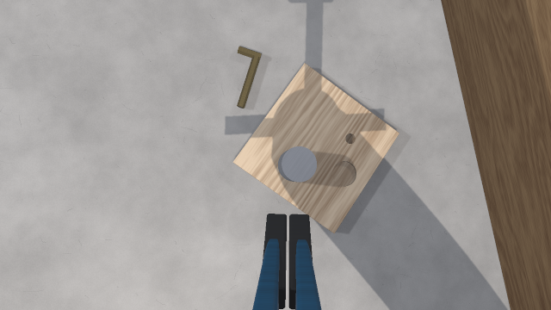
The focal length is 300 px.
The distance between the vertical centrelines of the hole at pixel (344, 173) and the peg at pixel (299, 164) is 2 inches.
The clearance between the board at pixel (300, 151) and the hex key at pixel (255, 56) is 1 inch.
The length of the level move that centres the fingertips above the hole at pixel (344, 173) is 3 inches.
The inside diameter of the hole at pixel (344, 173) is 1 inch.
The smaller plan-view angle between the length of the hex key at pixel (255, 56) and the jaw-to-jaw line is 74 degrees.
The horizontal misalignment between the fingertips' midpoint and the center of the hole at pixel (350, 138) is 4 inches.
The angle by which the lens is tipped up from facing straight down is 8 degrees.
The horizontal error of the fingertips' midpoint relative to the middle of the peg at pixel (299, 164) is 2 inches.
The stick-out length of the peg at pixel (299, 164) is 1 inch.
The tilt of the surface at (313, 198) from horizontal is 0 degrees.
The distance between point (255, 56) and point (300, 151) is 4 inches.
